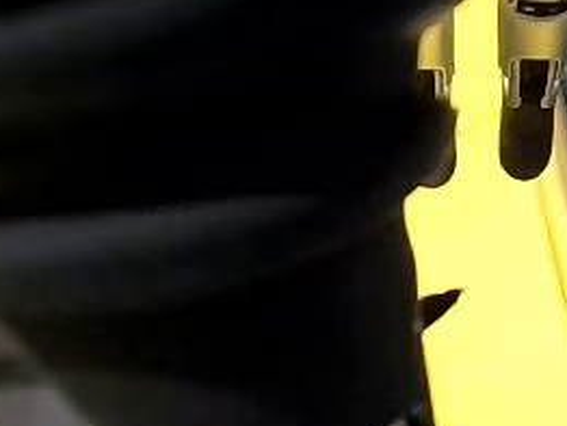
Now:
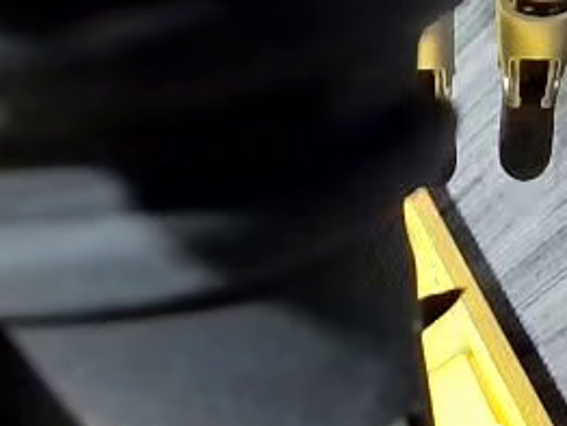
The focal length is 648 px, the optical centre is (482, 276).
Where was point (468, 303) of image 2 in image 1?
hidden
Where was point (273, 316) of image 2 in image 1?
on the gripper
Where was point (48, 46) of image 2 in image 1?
on the gripper
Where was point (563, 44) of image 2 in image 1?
on the gripper
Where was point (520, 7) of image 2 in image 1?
on the gripper
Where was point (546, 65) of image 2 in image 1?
on the gripper
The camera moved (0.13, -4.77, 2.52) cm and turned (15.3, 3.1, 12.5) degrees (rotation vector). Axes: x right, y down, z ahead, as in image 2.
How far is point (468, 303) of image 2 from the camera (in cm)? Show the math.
In image 1: hidden, so can't triangulate
Depth by eye: about 47.4 cm
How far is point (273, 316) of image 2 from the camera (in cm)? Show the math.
In image 1: it moves with the camera, so can't triangulate
Depth by eye: about 5.8 cm
